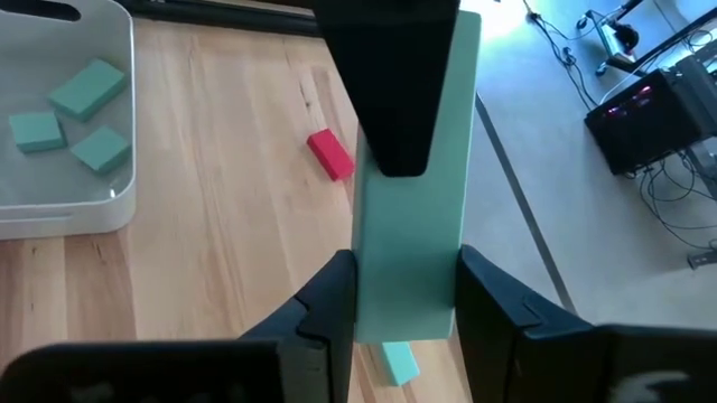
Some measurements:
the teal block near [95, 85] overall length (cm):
6
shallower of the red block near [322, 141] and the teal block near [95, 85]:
teal block
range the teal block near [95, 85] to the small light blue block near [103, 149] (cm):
7
